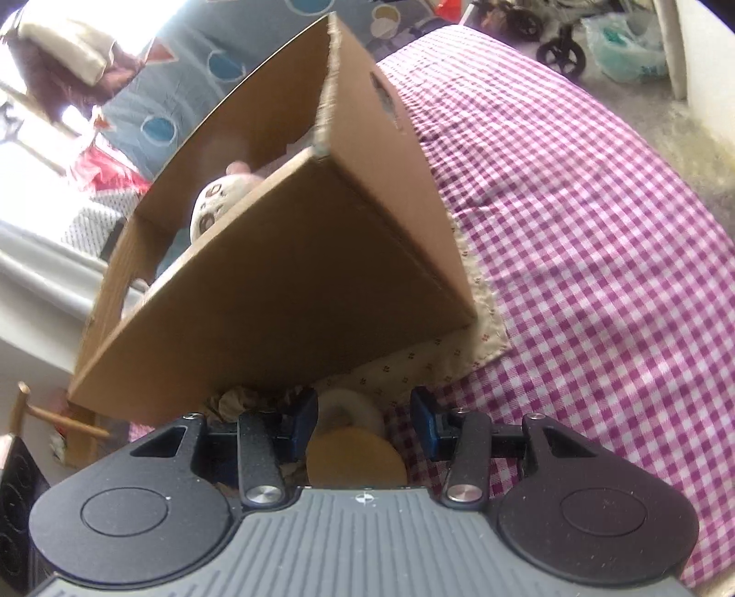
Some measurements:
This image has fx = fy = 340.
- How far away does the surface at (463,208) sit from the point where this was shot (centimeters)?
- 20.0 cm
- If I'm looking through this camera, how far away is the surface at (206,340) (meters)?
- 0.153 m
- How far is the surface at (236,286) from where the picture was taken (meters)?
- 0.121 m
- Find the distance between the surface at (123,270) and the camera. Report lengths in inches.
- 14.0 in
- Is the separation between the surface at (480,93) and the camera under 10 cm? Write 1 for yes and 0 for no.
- 0
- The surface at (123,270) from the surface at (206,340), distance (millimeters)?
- 316 mm
